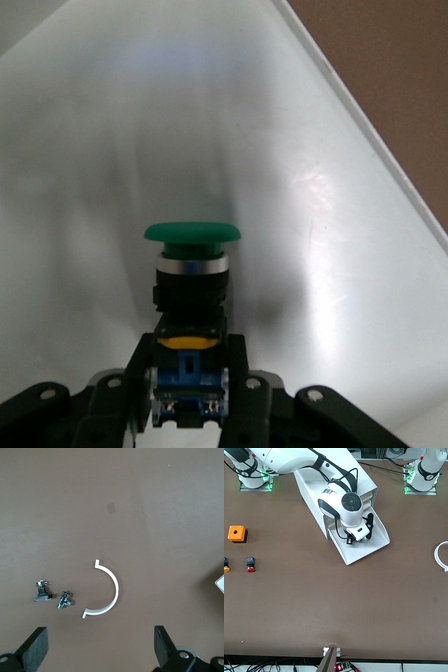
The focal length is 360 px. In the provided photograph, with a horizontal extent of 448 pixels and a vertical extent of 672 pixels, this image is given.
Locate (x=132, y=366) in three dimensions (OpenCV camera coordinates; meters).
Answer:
(-0.033, 0.052, 0.130)

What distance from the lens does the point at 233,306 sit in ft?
0.562

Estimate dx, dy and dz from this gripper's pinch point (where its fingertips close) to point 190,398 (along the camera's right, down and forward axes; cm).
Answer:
(0.1, 0.0, -3.9)

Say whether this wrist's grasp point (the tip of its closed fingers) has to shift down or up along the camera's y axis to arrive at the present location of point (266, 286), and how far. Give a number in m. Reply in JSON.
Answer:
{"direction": "up", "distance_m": 0.031}

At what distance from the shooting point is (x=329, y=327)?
17.0 cm

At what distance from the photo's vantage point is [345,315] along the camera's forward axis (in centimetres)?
16.9

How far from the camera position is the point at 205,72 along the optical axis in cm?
16.2

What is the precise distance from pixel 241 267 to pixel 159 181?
0.055 metres

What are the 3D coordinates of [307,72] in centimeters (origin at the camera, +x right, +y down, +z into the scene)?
(3.7, -6.7, 16.1)

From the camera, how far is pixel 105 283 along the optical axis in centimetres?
17.3

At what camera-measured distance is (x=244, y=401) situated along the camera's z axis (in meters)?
0.106

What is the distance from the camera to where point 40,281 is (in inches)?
6.88

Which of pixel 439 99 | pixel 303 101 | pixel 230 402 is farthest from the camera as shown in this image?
pixel 439 99

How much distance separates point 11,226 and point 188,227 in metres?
0.095

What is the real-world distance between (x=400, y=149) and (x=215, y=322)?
165 millimetres

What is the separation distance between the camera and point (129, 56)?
16.3cm

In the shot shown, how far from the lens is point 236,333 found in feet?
0.567

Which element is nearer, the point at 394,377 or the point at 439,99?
the point at 394,377

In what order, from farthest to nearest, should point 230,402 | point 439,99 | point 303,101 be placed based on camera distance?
point 439,99, point 303,101, point 230,402

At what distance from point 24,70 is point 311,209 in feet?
0.485

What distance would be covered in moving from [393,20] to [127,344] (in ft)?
0.789

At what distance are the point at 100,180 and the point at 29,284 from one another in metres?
0.063

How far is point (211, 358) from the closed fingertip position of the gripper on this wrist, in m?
0.038

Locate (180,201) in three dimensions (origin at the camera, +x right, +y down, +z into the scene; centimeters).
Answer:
(-2.0, -1.1, 16.8)

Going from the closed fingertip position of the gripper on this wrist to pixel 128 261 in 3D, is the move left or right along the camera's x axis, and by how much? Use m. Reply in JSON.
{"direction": "left", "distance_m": 0.032}

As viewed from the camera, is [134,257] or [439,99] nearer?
[134,257]

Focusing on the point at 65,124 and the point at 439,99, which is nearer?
the point at 65,124
